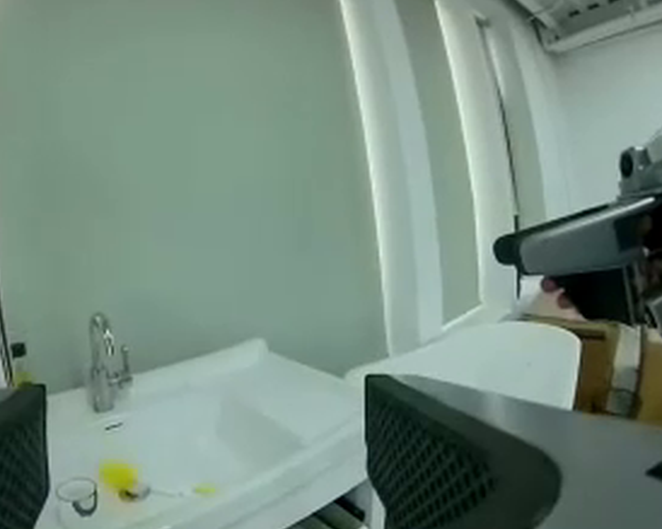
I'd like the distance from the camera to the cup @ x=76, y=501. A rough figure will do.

I'd estimate 0.58 m.

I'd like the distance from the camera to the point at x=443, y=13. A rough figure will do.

I'd estimate 2.30 m.

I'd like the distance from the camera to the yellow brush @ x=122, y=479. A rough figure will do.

I'd estimate 0.68 m.

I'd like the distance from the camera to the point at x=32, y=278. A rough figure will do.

I'd estimate 0.76 m.

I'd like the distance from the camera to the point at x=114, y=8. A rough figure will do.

I'd estimate 0.86 m.

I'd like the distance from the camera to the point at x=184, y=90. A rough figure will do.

I'd estimate 1.06 m.

